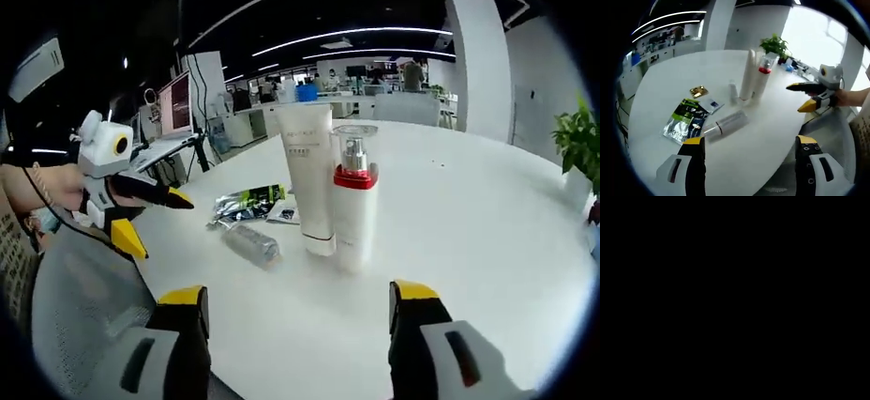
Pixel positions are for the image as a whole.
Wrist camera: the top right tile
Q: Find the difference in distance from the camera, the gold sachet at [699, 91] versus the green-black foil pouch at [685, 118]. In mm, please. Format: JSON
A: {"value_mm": 102}
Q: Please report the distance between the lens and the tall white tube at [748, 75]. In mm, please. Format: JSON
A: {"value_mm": 214}
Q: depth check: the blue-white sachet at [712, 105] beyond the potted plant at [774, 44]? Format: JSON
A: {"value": false}
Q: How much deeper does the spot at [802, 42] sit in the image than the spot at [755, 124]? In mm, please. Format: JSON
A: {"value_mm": 1251}
